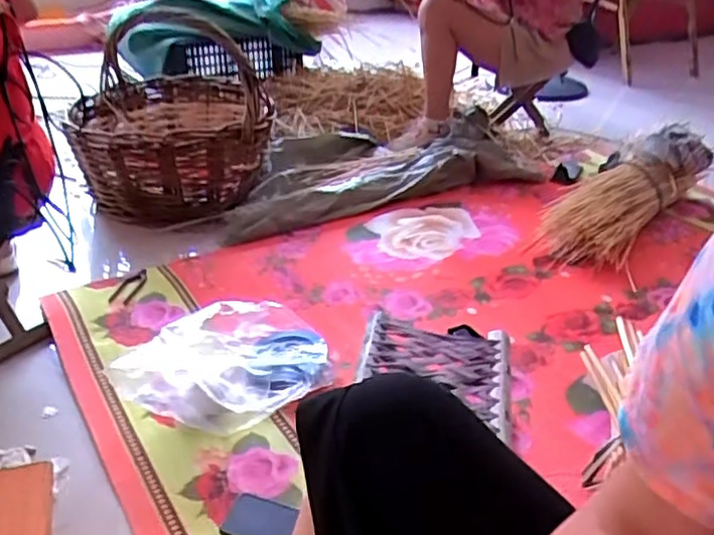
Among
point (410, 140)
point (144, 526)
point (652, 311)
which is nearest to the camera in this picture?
point (144, 526)

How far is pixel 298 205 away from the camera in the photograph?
165.0 cm

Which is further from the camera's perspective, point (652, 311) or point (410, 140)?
point (410, 140)

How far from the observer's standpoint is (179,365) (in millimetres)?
1033

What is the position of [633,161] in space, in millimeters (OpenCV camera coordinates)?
(717, -276, 1768)

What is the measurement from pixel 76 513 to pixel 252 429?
0.279 m

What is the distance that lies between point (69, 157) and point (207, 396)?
1.085 m

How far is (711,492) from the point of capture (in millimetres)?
292

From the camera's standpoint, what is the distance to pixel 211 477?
0.976 meters

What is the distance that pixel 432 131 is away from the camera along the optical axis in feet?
6.900

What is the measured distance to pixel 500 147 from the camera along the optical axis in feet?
7.025

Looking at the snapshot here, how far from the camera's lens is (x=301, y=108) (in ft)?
6.766

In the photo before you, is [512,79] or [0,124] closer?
[0,124]

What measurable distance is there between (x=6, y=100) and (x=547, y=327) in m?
1.059

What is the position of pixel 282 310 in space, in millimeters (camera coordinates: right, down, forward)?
(-140, 80, 1233)

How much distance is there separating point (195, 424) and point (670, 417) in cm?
84.2

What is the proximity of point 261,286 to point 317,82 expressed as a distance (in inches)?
40.41

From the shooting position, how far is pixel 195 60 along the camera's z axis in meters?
2.177

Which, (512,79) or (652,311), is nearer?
(652,311)

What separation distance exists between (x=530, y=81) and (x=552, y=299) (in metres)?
1.101

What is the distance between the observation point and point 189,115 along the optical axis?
1.864 meters

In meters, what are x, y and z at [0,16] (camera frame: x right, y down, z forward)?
(-0.506, -0.357, 0.913)

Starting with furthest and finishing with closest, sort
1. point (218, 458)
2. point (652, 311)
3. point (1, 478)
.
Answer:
point (652, 311) > point (218, 458) > point (1, 478)
